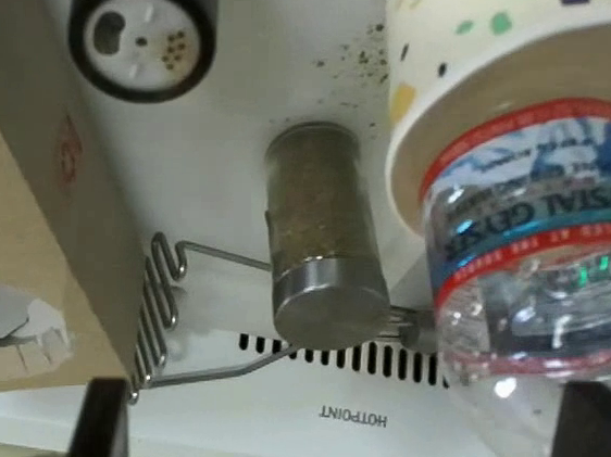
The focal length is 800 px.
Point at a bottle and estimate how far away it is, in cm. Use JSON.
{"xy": [574, 224], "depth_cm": 16.7}
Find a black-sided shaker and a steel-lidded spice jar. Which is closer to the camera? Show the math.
Black-sided shaker: pixel (142, 39), depth ≈ 20.2 cm
Steel-lidded spice jar: pixel (322, 224), depth ≈ 30.8 cm
Compare the depths: 20.2 < 30.8
Answer: black-sided shaker
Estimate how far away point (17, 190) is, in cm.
26.7
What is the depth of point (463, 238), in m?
0.184
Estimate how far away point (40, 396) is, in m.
0.454
